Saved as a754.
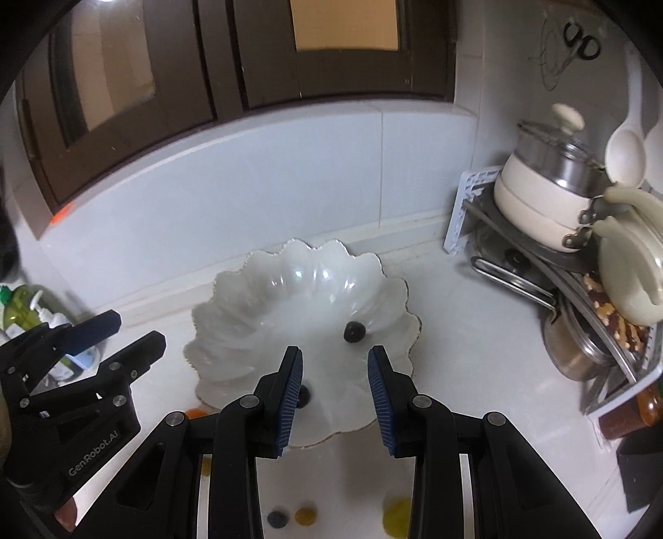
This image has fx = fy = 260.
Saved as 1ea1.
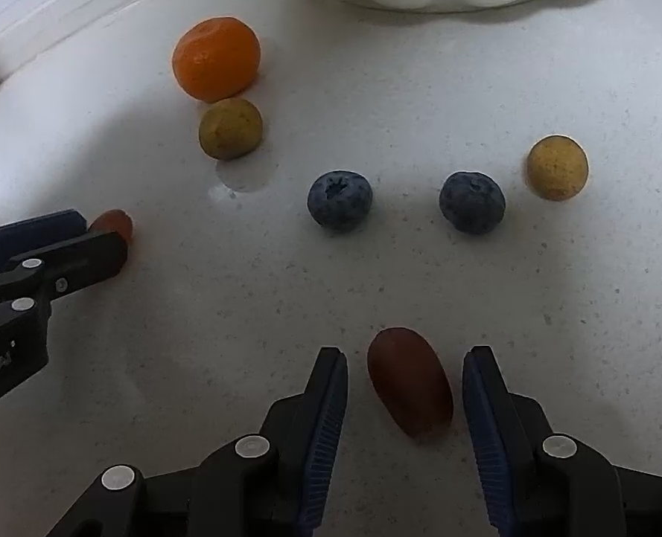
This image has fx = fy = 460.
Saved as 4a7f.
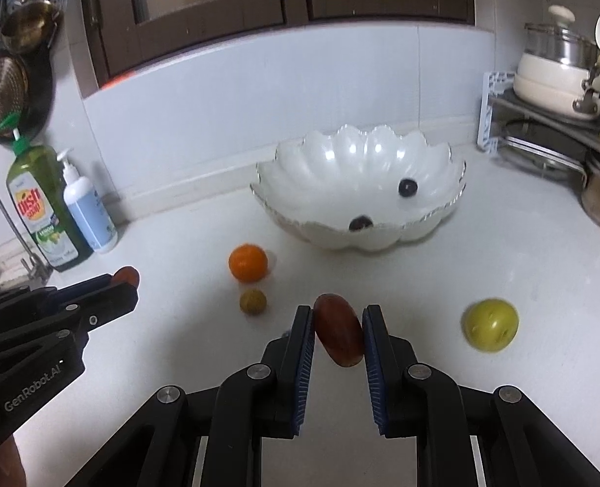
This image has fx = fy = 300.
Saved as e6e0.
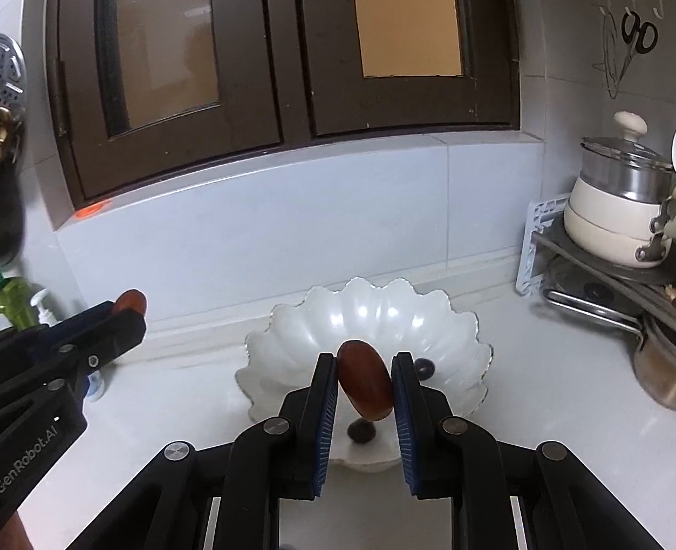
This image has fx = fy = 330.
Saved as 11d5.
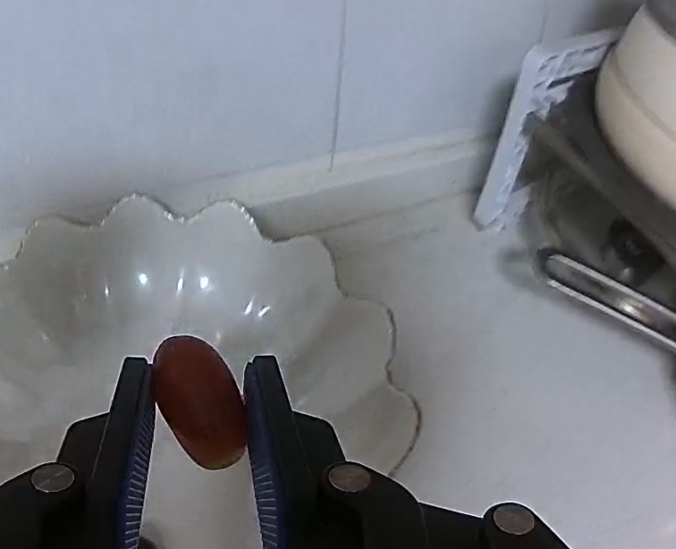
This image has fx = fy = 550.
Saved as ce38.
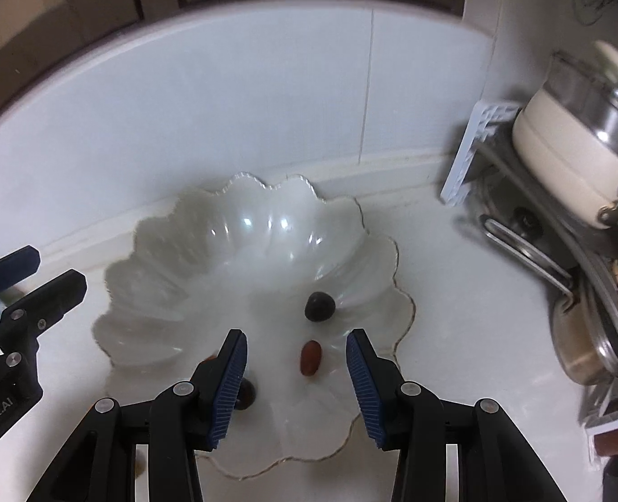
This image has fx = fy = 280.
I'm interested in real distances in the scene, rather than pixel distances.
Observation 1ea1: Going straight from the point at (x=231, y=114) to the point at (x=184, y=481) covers fourteen centimetres.
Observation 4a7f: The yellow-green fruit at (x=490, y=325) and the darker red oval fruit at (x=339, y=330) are seventeen centimetres apart.
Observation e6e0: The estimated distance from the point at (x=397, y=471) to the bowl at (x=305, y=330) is twenty-three centimetres.
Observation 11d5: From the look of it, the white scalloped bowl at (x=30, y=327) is thirty-one centimetres from the camera.
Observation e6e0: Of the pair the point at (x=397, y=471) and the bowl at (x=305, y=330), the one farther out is the bowl at (x=305, y=330).
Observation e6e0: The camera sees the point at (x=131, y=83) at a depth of thirty-six centimetres.
